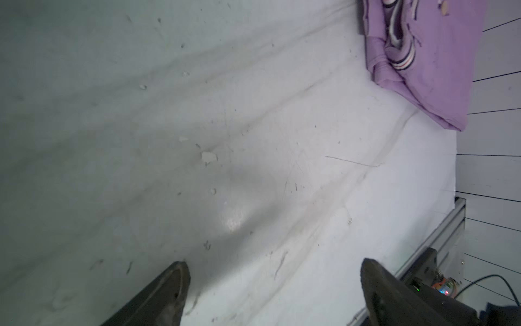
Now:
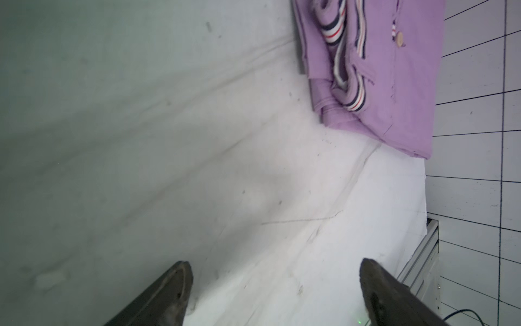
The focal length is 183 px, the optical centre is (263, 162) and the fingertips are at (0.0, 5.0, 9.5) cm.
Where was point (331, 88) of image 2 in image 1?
[384, 46]
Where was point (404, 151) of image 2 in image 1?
[439, 121]
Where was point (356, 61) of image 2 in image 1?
[410, 21]
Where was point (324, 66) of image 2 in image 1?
[380, 25]
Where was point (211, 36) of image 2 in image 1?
out of view
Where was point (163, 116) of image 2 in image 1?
[269, 54]
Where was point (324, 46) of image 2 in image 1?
[381, 8]
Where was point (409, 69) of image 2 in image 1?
[450, 39]
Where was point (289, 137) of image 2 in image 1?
[348, 88]
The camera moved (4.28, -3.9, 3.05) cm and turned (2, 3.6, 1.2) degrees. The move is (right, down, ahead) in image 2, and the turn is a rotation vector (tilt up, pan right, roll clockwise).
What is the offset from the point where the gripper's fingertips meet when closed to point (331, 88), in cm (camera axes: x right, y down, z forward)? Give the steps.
Match in image 1: (384, 46)
Lens distortion: small
With the camera's turn undone = (384, 46) rotated by (-2, -3.6, -1.2) degrees = (364, 57)
Parallax in x = 364 - 331 = 33 px
Pixels from centre = 364 - 263 = 101 px
Depth = (focal length * move right - pixels from centre * move ahead) / parallax = (183 * 4.28 - 101 * 3.05) / 33 = (783.24 - 308.05) / 33 = 475.19 / 33 = 14.4 cm
Right of the camera: about 5.3 cm
Down from the camera: about -5.5 cm
Offset = (right, down, depth) - fingertips = (5.3, -5.5, 14.4) - (0.0, 5.0, 9.5) = (5.3, -10.5, 4.9) cm
Between the fingers? no
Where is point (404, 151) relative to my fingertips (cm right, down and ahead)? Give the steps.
Match in image 1: (439, 121)
Lens distortion: small, but non-square pixels can throw off triangulation
Estimated depth: about 25.6 cm
Right of the camera: about 19.8 cm
Down from the camera: about -1.4 cm
Offset = (right, down, depth) - fingertips = (19.8, -1.4, 25.6) - (0.0, 5.0, 9.5) = (19.8, -6.4, 16.1) cm
Between the fingers? no
